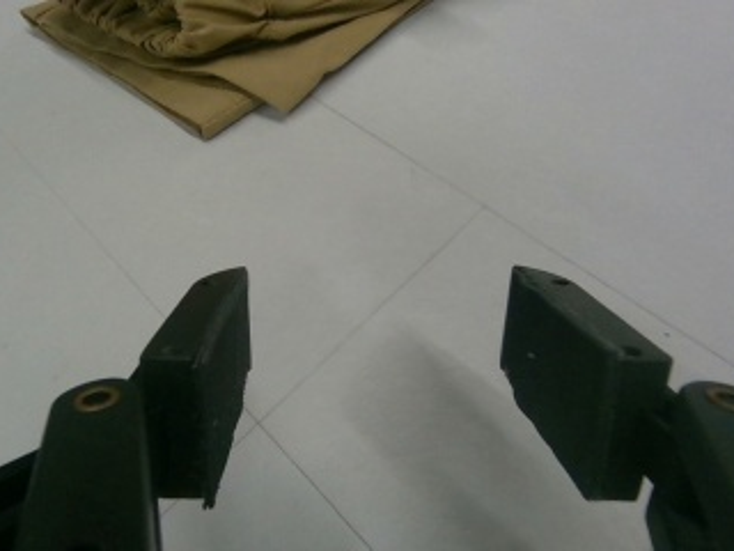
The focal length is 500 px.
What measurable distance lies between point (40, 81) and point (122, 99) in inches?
1.85

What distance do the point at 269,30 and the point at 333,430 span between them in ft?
0.502

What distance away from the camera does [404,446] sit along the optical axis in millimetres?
123

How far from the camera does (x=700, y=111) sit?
0.563ft

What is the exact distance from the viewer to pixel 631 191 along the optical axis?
15.7cm

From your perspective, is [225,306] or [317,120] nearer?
[225,306]

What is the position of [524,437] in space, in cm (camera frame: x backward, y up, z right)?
(-12.3, -3.9, 3.7)

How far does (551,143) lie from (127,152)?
5.79 inches

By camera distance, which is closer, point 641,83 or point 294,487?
point 294,487

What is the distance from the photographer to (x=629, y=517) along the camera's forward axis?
0.110m

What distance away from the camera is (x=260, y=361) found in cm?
13.4

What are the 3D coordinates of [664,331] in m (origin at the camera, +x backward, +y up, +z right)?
(-0.134, -0.015, 0.077)

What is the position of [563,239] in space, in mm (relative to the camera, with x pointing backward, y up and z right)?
(-150, 10, 57)

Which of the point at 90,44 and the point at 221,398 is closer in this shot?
the point at 221,398

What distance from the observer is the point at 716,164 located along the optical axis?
16.0 centimetres

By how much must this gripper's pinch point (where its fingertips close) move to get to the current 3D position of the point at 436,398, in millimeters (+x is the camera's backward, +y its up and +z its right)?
(-16, -25, 17)

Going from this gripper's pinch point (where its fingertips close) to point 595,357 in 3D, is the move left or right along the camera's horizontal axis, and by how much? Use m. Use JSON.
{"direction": "right", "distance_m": 0.032}

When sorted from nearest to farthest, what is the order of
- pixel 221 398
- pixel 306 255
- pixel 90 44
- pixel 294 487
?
pixel 221 398, pixel 294 487, pixel 306 255, pixel 90 44

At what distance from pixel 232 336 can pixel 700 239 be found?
0.135 metres

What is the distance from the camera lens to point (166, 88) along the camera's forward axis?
7.36 inches

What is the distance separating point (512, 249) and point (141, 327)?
11.0cm

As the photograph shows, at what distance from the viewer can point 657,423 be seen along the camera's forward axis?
69 millimetres

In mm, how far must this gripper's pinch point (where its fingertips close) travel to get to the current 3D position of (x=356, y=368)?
27

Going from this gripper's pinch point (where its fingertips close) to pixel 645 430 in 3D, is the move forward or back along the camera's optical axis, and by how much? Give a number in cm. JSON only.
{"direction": "back", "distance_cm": 4.2}

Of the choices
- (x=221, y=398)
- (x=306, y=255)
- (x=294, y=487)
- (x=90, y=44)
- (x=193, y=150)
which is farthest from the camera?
(x=90, y=44)

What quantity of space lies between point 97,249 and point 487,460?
13.1 cm

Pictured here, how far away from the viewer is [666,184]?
158 mm
